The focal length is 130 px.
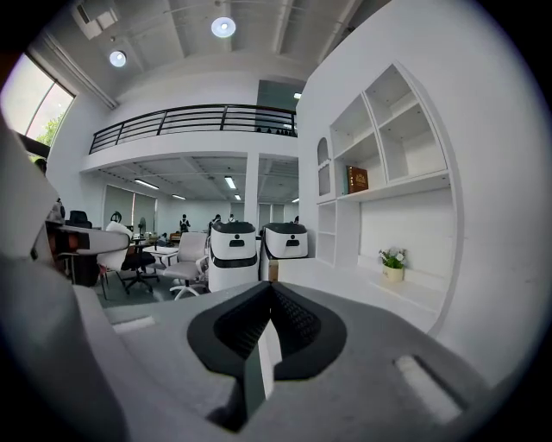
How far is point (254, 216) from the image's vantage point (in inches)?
86.85

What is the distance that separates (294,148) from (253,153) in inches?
32.28

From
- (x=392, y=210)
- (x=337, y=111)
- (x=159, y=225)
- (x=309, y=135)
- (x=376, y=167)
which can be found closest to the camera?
(x=392, y=210)

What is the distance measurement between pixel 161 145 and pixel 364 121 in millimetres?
3214

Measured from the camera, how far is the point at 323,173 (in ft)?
3.425

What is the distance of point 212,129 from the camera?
90.00 inches

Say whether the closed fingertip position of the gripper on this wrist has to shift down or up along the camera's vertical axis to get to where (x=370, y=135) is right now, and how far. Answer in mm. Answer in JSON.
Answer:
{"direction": "up", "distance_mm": 506}

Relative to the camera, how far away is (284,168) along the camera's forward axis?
3.362 m

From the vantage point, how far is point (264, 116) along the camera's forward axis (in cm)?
253.1

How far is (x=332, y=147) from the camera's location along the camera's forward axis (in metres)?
0.905

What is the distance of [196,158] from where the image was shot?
104.43 inches

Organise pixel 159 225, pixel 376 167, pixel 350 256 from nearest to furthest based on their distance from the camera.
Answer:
pixel 376 167, pixel 350 256, pixel 159 225

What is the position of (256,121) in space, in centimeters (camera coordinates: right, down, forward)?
(-38.2, -207.5, 246.0)

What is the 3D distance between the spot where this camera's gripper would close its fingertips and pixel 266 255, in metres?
1.500

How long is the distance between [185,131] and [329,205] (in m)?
3.081

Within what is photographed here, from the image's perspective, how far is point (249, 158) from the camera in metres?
2.217

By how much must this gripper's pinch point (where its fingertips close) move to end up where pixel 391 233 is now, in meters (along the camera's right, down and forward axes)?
(0.749, 0.054, 0.557)

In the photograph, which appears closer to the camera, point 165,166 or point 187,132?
point 187,132

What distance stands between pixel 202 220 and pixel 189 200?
1133 mm

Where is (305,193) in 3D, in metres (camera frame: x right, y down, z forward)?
(0.500, -0.365, 2.023)

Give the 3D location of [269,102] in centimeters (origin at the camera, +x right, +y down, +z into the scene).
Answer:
(-13.9, -342.6, 317.2)

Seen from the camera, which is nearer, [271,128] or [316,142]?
[316,142]

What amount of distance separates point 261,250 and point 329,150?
1.405 meters

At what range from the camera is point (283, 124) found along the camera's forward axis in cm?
257.2

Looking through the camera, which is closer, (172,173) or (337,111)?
(337,111)

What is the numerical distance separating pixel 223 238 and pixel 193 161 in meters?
2.473

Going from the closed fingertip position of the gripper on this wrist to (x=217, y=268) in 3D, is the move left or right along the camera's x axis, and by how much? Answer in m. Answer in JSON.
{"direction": "left", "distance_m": 0.602}
